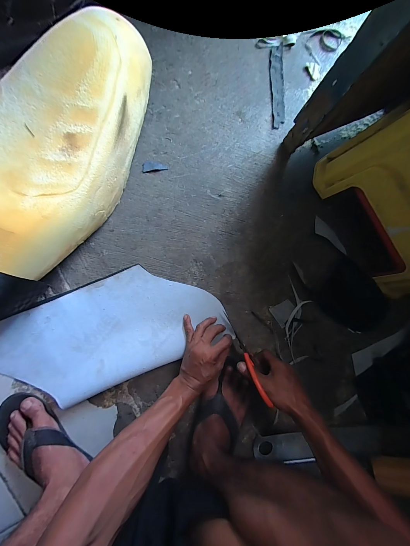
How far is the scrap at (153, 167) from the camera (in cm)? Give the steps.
Endpoints: (142, 170), (167, 167)
Physical span ≈ 5.9 cm
Span in the image = sqrt((167 - 142)^2 + (170 - 167)^2) = 25 px
Focal length ≈ 230 px
Depth = focal length * physical span / span in the image = 230 * 5.9 / 25 = 54.3 cm
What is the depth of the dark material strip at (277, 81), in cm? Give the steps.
Endpoints: (275, 46), (278, 129)
Physical span ≈ 19.9 cm
Span in the image = sqrt((278 - 275)^2 + (129 - 46)^2) = 83 px
Depth = focal length * physical span / span in the image = 230 * 19.9 / 83 = 55.1 cm
